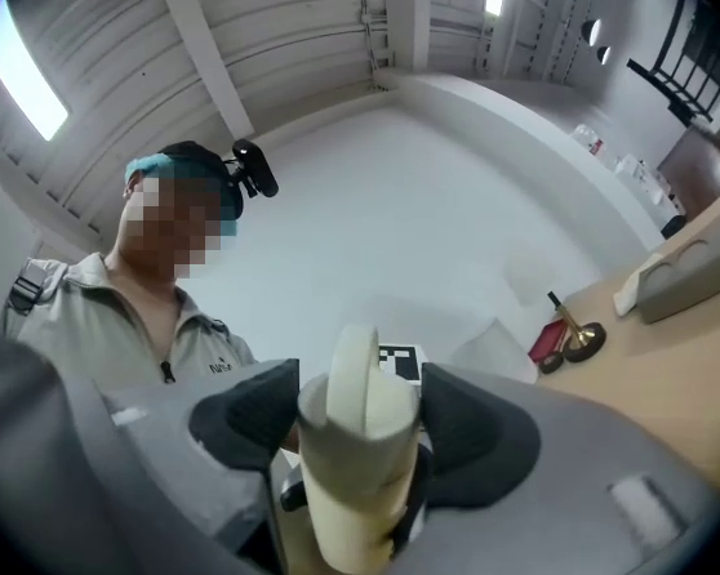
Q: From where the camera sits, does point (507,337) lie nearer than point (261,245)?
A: Yes
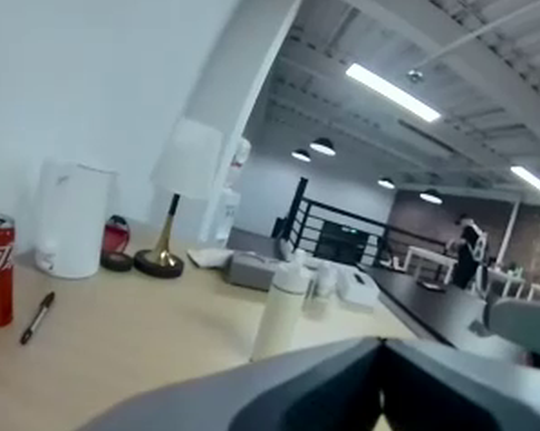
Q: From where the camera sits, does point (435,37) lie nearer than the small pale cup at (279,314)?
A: No
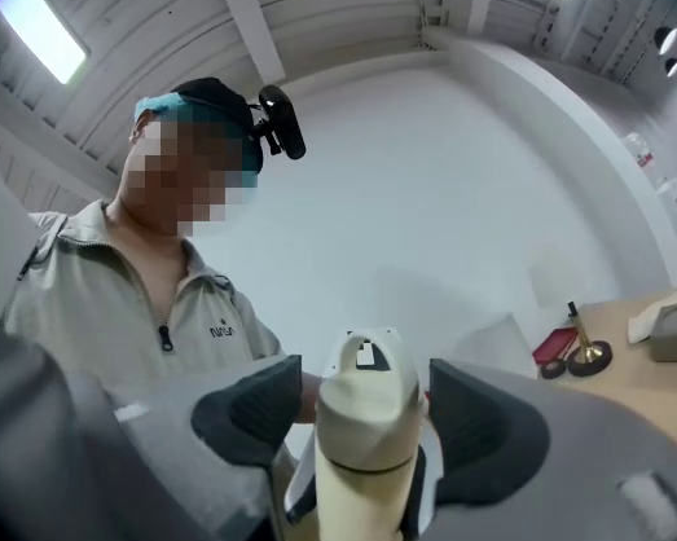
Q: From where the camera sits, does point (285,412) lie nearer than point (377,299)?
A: Yes
